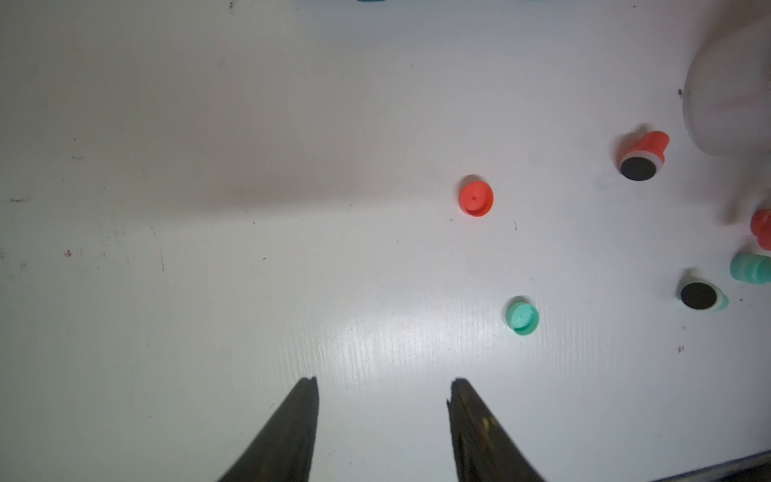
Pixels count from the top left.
Side to side, the width of the loose red cap is about three centimetres.
The loose red cap sits twenty-two centimetres from the camera.
The distance from the camera to the open red stamp is twenty-one centimetres.
